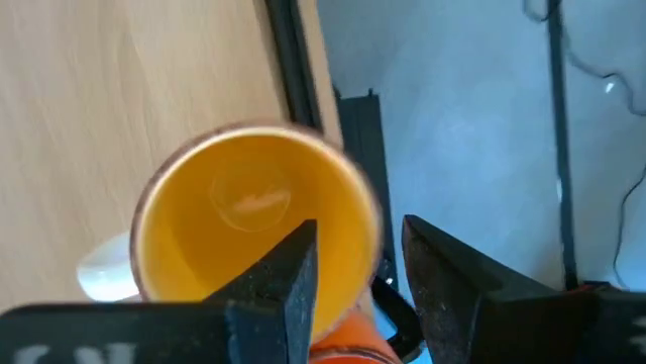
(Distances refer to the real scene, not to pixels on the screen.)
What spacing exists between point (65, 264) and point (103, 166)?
0.063 meters

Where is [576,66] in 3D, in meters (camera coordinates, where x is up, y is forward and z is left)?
(0.486, 1.368, -1.075)

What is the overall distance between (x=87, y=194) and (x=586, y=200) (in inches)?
74.78

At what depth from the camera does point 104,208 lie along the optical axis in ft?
0.629

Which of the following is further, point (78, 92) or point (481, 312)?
point (78, 92)

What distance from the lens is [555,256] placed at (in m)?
1.509

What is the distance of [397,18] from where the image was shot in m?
1.130

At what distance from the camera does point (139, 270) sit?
0.104m

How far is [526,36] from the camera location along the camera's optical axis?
4.203ft

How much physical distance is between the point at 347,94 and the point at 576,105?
3.441 ft

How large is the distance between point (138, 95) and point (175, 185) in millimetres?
95

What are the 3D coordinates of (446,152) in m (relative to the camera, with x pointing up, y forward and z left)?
(0.115, 1.270, -0.484)

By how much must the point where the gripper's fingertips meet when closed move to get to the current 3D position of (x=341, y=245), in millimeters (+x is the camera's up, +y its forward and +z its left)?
(-8, 30, 2)

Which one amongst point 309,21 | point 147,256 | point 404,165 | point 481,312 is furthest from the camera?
point 404,165

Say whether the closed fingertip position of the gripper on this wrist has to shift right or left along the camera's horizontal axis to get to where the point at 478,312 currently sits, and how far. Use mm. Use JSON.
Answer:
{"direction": "right", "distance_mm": 19}

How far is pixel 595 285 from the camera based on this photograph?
155.3cm

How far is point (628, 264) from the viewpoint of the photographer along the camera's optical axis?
1640mm

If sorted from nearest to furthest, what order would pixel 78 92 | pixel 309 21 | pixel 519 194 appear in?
pixel 78 92
pixel 309 21
pixel 519 194

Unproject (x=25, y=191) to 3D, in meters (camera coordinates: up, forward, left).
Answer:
(-0.005, 0.181, 0.165)

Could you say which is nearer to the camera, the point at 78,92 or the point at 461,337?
the point at 461,337

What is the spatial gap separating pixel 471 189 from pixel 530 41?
62.6 centimetres

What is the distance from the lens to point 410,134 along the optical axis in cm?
121.6

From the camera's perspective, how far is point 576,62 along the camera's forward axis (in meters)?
1.364

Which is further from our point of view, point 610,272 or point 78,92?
point 610,272

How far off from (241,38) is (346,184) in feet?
0.405

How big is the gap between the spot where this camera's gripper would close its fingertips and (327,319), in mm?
41

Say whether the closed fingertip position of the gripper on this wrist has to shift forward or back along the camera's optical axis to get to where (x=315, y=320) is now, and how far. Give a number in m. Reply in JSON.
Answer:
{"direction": "forward", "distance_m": 0.021}
